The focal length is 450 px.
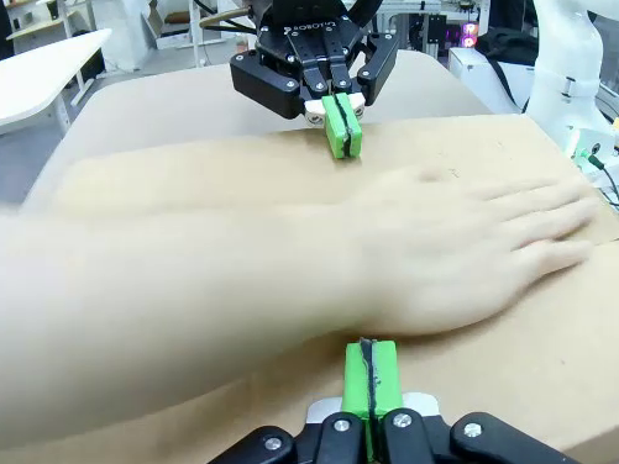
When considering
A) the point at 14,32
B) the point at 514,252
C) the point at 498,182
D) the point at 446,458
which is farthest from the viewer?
the point at 14,32

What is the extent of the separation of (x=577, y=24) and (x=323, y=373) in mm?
669

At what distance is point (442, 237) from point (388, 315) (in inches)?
1.75

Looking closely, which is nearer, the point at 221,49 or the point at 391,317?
the point at 391,317

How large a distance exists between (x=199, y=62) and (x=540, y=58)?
3070 millimetres

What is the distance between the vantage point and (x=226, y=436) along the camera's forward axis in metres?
0.142

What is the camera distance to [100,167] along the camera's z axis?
0.970 ft

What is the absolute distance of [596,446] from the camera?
14.4cm

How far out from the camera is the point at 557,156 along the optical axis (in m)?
0.273

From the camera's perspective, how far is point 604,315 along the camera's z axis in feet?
0.562

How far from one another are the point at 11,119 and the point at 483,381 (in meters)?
0.904

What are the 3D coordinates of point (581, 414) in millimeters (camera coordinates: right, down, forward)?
(103, 70, 139)

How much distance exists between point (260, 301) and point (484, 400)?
0.089m

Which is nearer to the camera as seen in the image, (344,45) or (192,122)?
(344,45)

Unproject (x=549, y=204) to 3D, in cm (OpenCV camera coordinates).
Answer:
(13.5, -1.6, 22.7)

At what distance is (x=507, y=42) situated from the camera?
1.738 meters

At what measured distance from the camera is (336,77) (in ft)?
0.933

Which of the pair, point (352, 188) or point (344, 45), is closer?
point (352, 188)

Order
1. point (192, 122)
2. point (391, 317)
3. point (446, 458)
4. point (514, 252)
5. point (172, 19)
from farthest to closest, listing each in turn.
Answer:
point (172, 19), point (192, 122), point (514, 252), point (391, 317), point (446, 458)

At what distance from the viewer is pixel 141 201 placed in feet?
0.855

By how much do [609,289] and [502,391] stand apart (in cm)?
8.9

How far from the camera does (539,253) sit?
0.192m

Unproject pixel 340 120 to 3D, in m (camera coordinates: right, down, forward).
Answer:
(0.019, -0.069, 0.270)
